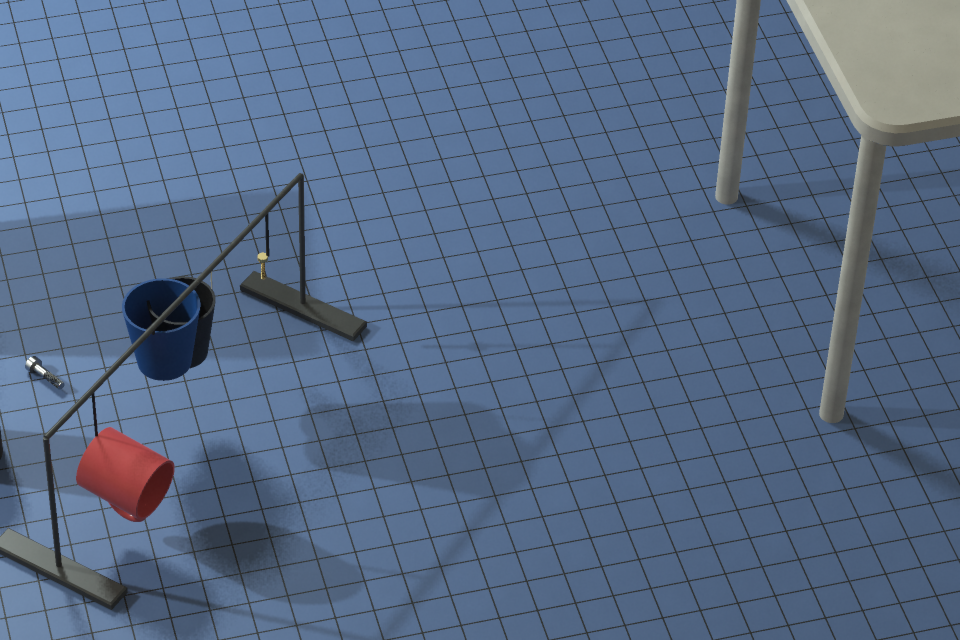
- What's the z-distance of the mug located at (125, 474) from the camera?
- 3.3 meters.
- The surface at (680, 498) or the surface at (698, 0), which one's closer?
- The surface at (680, 498).
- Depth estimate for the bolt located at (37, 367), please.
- 3.6 meters.
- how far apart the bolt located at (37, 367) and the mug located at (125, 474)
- 0.3 meters.
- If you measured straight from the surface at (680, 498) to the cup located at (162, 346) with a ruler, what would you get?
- 0.6 meters.
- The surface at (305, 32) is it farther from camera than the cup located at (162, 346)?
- Yep.
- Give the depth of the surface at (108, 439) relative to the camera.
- 3.4 meters.
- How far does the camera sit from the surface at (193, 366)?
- 3.5 meters.
